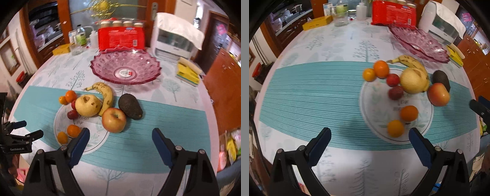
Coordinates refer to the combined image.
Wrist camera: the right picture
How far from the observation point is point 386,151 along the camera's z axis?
0.171 metres

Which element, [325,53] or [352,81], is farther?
[325,53]

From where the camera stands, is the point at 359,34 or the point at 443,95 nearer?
the point at 443,95

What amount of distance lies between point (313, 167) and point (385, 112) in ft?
0.698

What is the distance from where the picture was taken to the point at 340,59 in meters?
0.253

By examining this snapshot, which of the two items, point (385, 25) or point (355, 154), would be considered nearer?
point (355, 154)

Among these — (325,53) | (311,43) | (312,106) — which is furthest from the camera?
(311,43)

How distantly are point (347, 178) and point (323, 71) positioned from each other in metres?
0.278

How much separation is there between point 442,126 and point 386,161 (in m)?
0.189

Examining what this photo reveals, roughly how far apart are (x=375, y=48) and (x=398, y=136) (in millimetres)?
283

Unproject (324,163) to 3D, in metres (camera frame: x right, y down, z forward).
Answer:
(-0.095, 0.130, 0.149)

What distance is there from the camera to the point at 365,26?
361 mm

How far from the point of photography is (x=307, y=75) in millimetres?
224

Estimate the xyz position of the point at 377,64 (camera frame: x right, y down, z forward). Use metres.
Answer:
(0.019, -0.087, 0.203)

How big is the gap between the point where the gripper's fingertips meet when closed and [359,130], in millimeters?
61

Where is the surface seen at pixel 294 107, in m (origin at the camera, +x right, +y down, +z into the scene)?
(-0.195, 0.015, 0.185)

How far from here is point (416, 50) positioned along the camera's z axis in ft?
0.673

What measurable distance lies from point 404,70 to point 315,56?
0.290m

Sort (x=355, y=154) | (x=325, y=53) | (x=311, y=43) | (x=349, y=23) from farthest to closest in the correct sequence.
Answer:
(x=349, y=23) → (x=311, y=43) → (x=325, y=53) → (x=355, y=154)

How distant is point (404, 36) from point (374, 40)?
0.153m

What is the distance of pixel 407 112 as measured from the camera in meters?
0.173

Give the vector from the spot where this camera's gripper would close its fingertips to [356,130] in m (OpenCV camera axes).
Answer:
(-0.025, 0.025, 0.052)

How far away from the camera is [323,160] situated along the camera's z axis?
0.151 metres

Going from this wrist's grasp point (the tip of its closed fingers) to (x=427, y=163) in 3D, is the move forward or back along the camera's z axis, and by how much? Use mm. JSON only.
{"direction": "back", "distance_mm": 73}

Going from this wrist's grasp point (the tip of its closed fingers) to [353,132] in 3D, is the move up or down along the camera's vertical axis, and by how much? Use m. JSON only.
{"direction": "down", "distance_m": 0.028}

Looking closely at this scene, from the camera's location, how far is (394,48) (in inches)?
11.64

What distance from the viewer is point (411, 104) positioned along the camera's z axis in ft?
0.706
